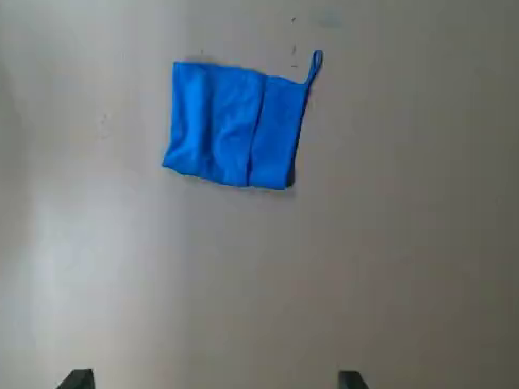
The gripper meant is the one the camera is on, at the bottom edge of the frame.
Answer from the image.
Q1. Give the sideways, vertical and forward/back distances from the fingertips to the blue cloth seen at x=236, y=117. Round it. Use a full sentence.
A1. Your fingertips get to the blue cloth if you move the hand 0 cm right, 16 cm up and 40 cm forward.

